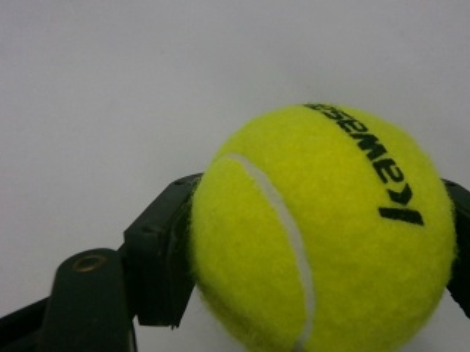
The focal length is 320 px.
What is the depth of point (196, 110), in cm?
15.8
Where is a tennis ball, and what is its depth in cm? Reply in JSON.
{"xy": [322, 242], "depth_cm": 5.7}
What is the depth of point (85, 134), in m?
0.155
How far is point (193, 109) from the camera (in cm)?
15.9
